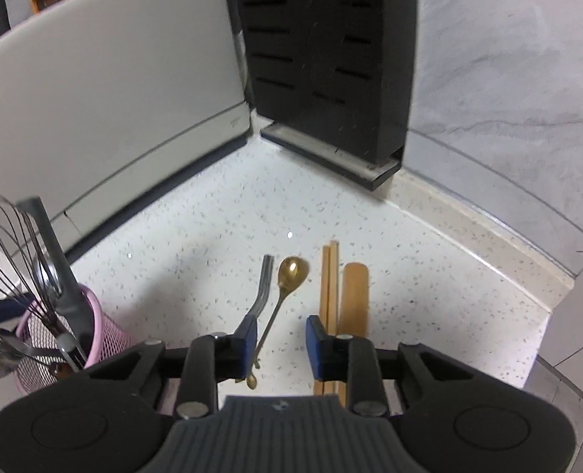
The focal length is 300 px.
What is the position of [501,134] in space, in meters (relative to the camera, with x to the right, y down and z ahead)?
(0.161, -0.080, 0.180)

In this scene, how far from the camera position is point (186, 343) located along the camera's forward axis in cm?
22.4

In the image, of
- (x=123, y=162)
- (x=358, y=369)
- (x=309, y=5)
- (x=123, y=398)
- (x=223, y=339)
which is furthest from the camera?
(x=123, y=162)

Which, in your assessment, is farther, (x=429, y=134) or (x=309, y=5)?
(x=429, y=134)

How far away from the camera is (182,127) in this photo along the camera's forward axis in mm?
325

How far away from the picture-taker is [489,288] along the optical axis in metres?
0.228

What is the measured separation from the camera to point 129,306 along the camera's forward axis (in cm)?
25.0

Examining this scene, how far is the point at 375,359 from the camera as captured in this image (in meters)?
0.078

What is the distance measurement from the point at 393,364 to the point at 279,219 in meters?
0.231

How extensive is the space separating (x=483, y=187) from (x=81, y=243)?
1.403 ft

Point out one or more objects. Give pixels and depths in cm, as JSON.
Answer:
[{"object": "flat wooden stick", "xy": [354, 297], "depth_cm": 23.6}, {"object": "gold spoon", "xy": [290, 273], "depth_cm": 24.9}, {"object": "steel fork", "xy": [262, 285], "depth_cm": 25.5}]

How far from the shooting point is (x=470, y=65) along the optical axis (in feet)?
0.547

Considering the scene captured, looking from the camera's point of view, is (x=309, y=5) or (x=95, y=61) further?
(x=95, y=61)

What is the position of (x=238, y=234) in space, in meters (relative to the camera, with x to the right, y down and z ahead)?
(-0.052, -0.002, 0.296)

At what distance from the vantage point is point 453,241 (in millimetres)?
264

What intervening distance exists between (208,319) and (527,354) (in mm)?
276

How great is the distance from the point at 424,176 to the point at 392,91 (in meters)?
0.099

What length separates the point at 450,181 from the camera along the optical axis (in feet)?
0.808
